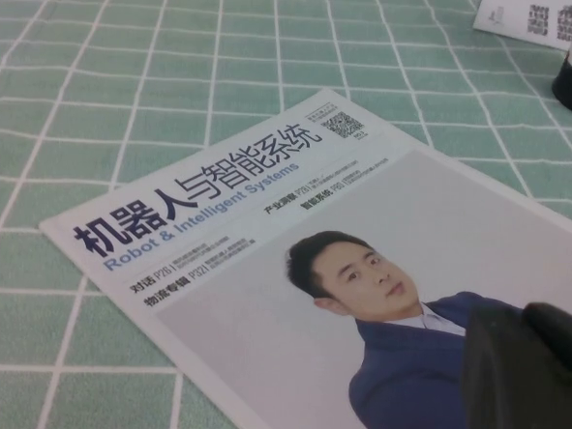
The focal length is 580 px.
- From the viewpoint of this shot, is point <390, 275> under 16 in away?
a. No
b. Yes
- b. Yes
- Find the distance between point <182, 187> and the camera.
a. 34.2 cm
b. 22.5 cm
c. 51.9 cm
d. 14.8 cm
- a. 34.2 cm
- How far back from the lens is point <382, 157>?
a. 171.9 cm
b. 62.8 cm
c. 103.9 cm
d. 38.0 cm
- d. 38.0 cm
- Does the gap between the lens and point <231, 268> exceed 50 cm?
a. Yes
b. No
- b. No
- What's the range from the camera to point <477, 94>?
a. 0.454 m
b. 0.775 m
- a. 0.454 m
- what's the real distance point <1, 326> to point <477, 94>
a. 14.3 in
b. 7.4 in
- a. 14.3 in
